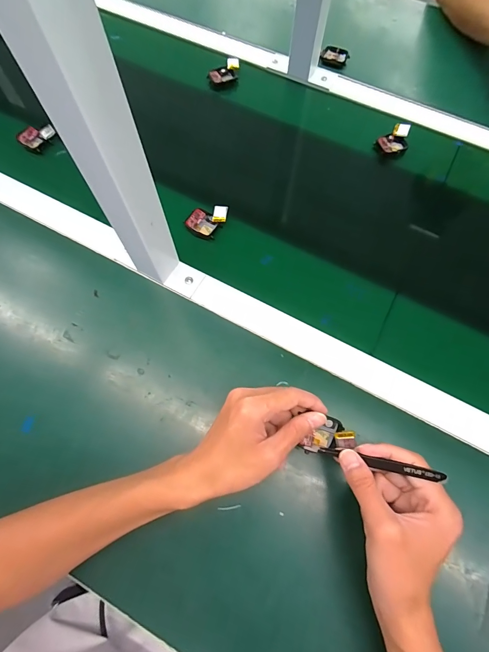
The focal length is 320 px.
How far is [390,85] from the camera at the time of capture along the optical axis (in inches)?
23.75

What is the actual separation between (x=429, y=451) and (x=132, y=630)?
0.389m

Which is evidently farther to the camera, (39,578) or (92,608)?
(92,608)

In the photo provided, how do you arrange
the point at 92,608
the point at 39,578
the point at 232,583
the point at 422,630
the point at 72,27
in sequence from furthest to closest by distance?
the point at 92,608 → the point at 232,583 → the point at 39,578 → the point at 422,630 → the point at 72,27

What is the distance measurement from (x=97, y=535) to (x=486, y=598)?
1.189 ft

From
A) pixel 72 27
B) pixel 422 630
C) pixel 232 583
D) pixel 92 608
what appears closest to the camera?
pixel 72 27

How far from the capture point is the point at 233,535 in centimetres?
32.3

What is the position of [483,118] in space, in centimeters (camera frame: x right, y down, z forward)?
(42.8, -37.1, 58.0)

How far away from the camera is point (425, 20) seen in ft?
2.083

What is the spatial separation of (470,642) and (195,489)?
0.286 meters

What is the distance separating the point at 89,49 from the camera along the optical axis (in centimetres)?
18.2

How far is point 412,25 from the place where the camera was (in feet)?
2.061

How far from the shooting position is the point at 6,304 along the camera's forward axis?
401 mm

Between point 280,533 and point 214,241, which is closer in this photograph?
point 280,533

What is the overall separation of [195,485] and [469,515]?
0.284 m

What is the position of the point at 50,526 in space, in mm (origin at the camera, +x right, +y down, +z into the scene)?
(-163, 168, 272)

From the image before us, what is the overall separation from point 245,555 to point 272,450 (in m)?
0.121

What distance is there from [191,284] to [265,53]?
1.516ft

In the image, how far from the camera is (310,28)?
482mm

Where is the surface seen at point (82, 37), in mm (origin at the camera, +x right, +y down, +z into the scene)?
(-88, -157, 176)

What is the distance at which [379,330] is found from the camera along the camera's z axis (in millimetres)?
398

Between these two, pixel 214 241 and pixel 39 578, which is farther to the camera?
pixel 214 241

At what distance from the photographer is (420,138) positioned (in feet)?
1.628
